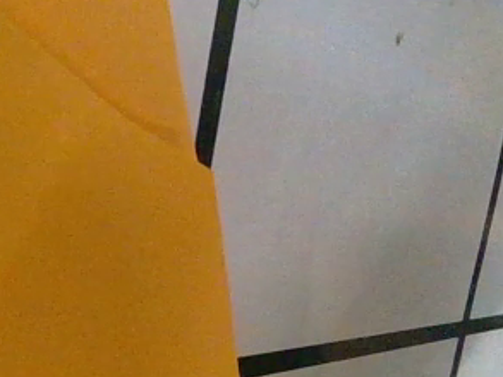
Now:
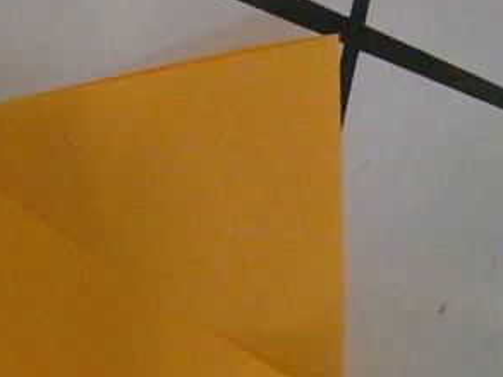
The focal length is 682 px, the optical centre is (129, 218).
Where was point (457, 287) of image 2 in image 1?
[409, 18]
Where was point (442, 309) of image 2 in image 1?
[393, 40]
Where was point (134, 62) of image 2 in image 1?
out of view
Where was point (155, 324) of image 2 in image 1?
out of view
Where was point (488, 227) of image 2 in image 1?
out of view
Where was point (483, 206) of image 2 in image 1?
out of view
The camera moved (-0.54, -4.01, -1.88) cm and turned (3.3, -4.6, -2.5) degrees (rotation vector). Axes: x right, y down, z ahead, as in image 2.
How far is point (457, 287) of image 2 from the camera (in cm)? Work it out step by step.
In image 1: (409, 18)
Lens distortion: small
Corrected for the turn = (409, 18) rotated by (-3.3, 4.6, 2.5) degrees = (478, 67)
Disparity in y = 67 - 287 = -220 px
Pixels from centre = 67 - 218 = -151 px
Depth = (focal length * move down - pixels from centre * move ahead) / disparity = (682 * (-4.01) - (-151) * (-1.88)) / (-220) = (-2734.82 - 283.88) / (-220) = -3018.7 / (-220) = 13.7 cm
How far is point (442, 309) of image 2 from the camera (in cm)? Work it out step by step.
In image 1: (393, 40)
Lens distortion: small
Corrected for the turn = (393, 40) rotated by (-3.3, 4.6, 2.5) degrees = (461, 89)
Disparity in y = 89 - 309 = -220 px
Pixels from centre = 89 - 218 = -129 px
Depth = (focal length * move down - pixels from centre * move ahead) / disparity = (682 * (-4.01) - (-129) * (-1.88)) / (-220) = (-2734.82 - 242.52) / (-220) = -2977.34 / (-220) = 13.5 cm
